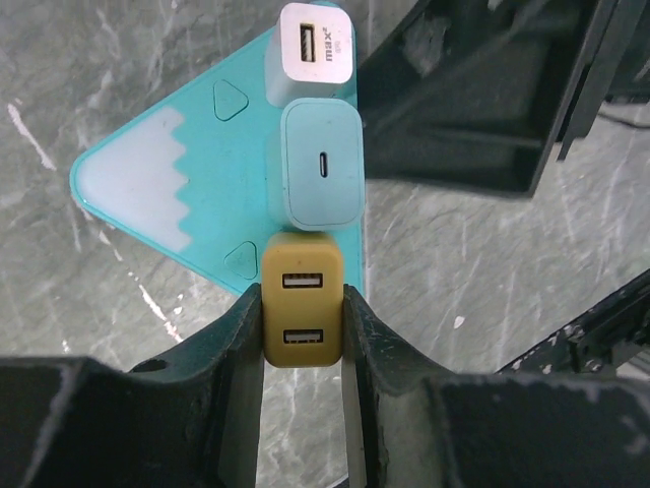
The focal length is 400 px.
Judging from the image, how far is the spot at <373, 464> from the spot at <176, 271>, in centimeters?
About 17.7 centimeters, straight-line.
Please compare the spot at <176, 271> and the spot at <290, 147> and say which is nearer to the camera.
The spot at <290, 147> is nearer.
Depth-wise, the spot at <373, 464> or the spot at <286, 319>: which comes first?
That's the spot at <373, 464>.
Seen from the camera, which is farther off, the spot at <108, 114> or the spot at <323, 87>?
Farther: the spot at <108, 114>
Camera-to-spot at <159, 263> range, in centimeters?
It's about 21.2 centimeters away.
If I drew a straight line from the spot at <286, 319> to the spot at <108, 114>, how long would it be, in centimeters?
I'd say 13.6 centimeters.
